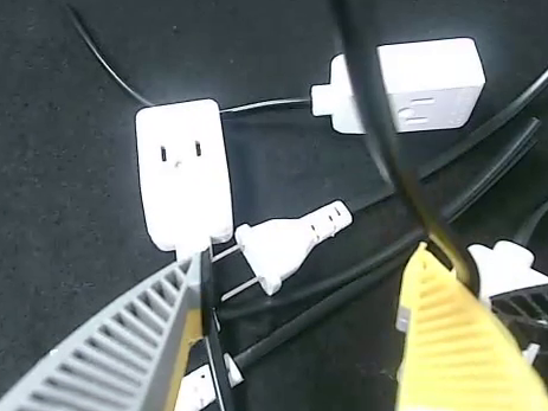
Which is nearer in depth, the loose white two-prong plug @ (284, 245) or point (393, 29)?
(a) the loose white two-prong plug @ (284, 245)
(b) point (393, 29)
(a)
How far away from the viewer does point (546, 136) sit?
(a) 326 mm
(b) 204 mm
(b)
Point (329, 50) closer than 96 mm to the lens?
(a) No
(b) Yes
(a)
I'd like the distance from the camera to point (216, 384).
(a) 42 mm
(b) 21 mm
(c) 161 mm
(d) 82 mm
(c)
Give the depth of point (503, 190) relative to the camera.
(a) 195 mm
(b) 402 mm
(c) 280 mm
(a)
